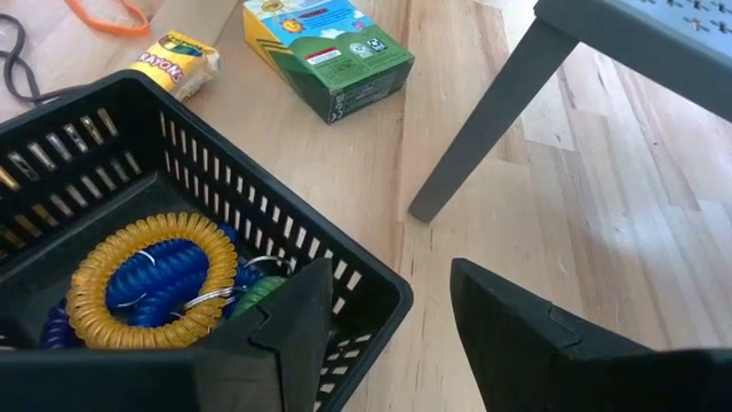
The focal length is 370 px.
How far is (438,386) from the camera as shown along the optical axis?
0.170 metres

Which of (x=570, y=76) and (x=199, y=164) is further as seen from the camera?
(x=570, y=76)

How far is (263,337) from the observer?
0.201 feet

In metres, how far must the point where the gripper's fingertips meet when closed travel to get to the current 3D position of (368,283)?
0.033

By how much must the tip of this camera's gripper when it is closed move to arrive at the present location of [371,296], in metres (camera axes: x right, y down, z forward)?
(-0.007, 0.016, 0.034)

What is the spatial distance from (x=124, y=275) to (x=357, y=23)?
21.3 centimetres

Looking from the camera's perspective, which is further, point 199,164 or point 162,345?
point 199,164

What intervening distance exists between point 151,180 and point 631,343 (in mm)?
204

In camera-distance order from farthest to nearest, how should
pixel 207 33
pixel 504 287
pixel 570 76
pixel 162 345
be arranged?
pixel 570 76, pixel 207 33, pixel 162 345, pixel 504 287

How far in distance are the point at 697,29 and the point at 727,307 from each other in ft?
0.710

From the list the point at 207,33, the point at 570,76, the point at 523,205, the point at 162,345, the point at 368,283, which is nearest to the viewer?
the point at 162,345

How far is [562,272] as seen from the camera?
21.7cm

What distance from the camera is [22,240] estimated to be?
15.6 centimetres

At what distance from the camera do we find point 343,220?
0.205m

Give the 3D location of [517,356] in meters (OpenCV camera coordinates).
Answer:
(0.030, 0.028, 0.071)

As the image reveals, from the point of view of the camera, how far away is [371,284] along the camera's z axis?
0.139 m

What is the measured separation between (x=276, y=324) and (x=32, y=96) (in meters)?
0.232

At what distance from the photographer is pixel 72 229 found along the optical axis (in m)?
0.170

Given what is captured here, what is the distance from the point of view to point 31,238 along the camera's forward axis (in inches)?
6.23

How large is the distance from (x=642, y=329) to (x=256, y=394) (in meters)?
0.239

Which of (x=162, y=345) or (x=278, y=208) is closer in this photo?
(x=162, y=345)

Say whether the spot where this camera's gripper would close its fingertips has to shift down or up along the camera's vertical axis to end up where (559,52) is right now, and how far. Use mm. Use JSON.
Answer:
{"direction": "up", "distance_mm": 68}

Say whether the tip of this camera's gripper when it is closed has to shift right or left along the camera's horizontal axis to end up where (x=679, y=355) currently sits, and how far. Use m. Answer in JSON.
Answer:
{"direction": "right", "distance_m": 0.023}

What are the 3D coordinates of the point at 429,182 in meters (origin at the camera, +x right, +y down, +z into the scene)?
(0.034, -0.013, 0.190)

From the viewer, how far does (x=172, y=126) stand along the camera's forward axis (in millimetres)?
161

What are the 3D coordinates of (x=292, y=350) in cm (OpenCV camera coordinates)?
(-1.2, 2.5, 6.5)

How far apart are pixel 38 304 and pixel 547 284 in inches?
9.72
